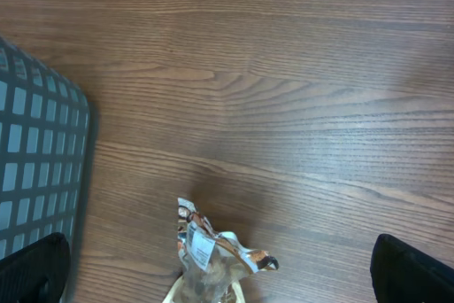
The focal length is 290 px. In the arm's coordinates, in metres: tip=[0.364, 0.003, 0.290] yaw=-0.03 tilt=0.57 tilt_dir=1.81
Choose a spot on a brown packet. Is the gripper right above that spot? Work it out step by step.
Brown packet: at (218, 261)
Where the gripper would land: (251, 193)
Error right in the picture ~ -0.032 m
Error up in the picture ~ -0.067 m
Picture right, in the arm's axes = (cos(yaw), sin(yaw)) = (cos(-0.03), sin(-0.03)) = (1.000, -0.030)
Picture up, in the arm's axes = (-sin(yaw), cos(yaw)) = (0.030, 1.000)
Move = error right * picture right + error up * picture up = -0.032 * (1.000, -0.030) + (-0.067) * (0.030, 1.000) = (-0.034, -0.066) m
Goal = tip + move = (0.364, 0.003) + (-0.034, -0.066) = (0.330, -0.063) m
Length of the move = sqrt((-0.034)**2 + (-0.066)**2) = 0.074 m
Lined up (within 0.02 m)? 0.074 >= 0.02, so no
